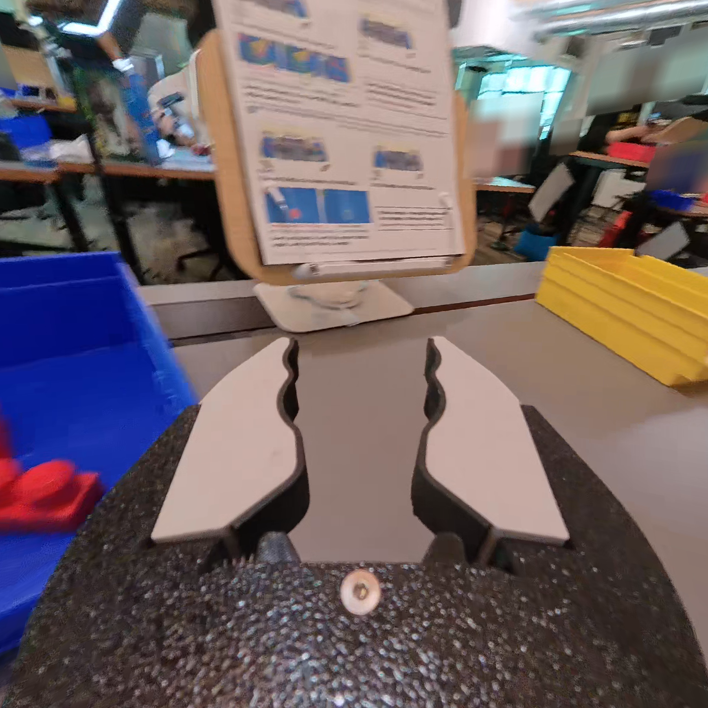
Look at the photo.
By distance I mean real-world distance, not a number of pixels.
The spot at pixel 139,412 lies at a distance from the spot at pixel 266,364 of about 26.1 cm.
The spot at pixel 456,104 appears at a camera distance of 44.3 cm.
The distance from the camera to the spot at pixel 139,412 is 30.2 cm.
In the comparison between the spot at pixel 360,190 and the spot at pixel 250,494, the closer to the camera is the spot at pixel 250,494.
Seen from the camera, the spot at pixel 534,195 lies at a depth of 344.4 cm.
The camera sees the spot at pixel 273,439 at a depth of 7.9 cm.
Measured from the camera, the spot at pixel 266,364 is 10.7 cm away.
